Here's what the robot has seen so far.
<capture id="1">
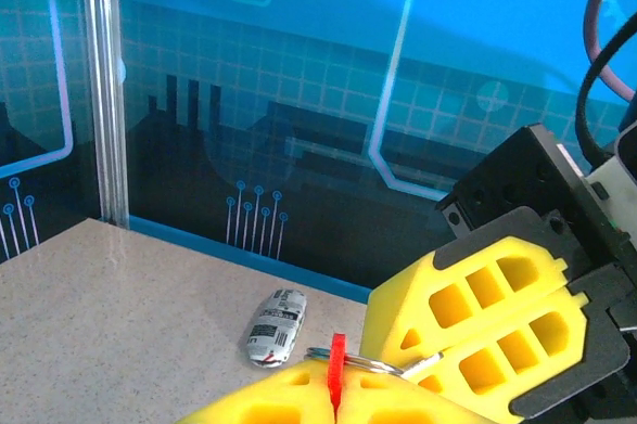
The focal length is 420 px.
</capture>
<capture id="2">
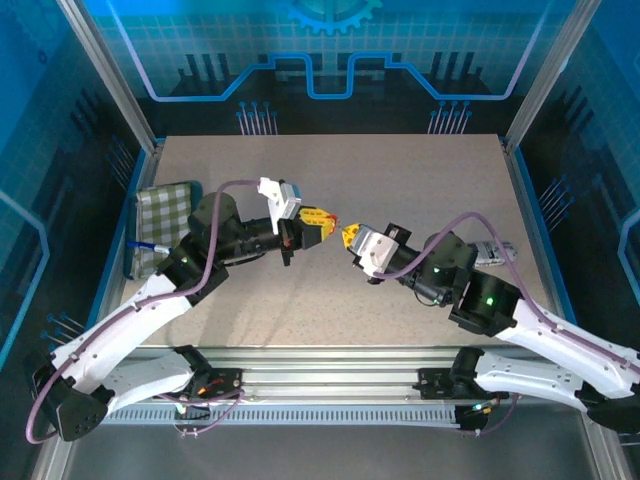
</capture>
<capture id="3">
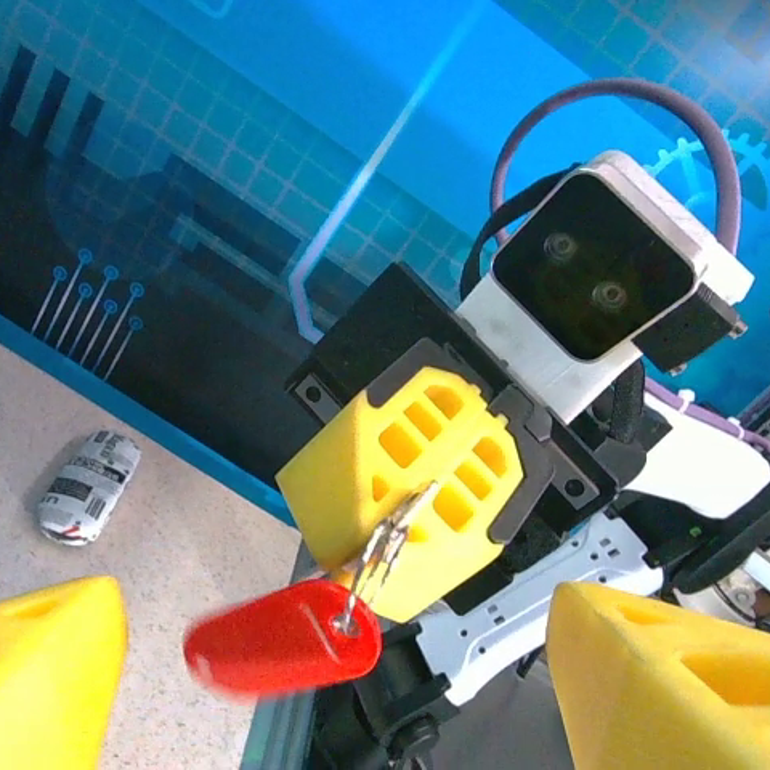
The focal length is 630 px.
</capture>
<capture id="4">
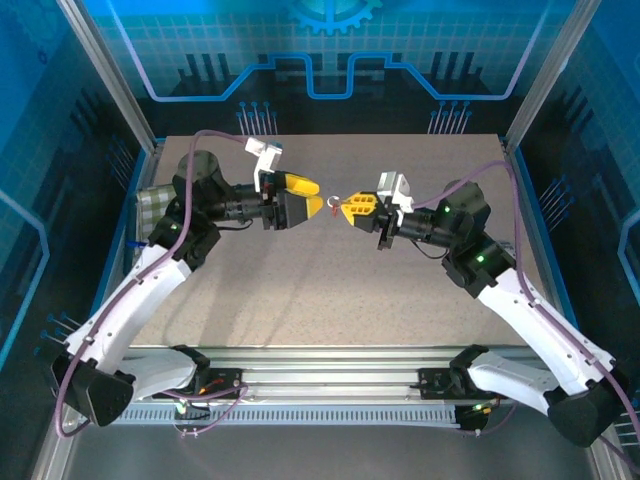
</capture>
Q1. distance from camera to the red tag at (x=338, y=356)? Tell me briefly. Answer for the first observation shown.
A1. I'd estimate 8 centimeters.

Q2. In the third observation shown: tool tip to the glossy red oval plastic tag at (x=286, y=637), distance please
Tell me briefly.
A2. About 3 centimeters from the glossy red oval plastic tag at (x=286, y=637).

